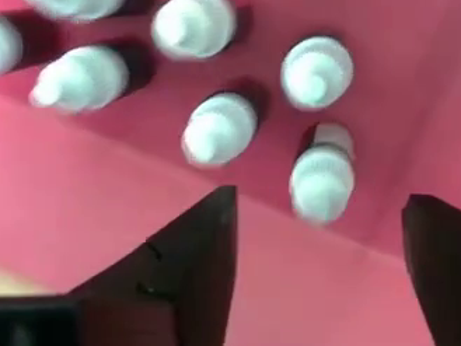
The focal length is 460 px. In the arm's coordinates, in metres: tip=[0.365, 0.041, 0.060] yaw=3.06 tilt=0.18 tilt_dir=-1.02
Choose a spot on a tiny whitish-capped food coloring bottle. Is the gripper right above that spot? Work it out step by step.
Tiny whitish-capped food coloring bottle: pixel (321, 177)
Spot straight below the gripper: (327, 191)
Gap right in the image ≈ -0.001 m
Gap up in the image ≈ 0.004 m
Image right, in the arm's axes = (cos(yaw), sin(yaw)) = (cos(3.06), sin(3.06)) = (-0.997, 0.082)
Image up, in the arm's axes = (-sin(yaw), cos(yaw)) = (-0.082, -0.997)
Move = gap right × image right + gap up × image up = -0.001 × (-0.997, 0.082) + 0.004 × (-0.082, -0.997) = (0.001, -0.004) m
New position = tip + move = (0.365, 0.041) + (0.001, -0.004) = (0.366, 0.037) m
Length of the move = √(0.001² + (-0.004)²) = 0.004 m
Lined up (within 0.02 m)? 0.004 < 0.02, so yes
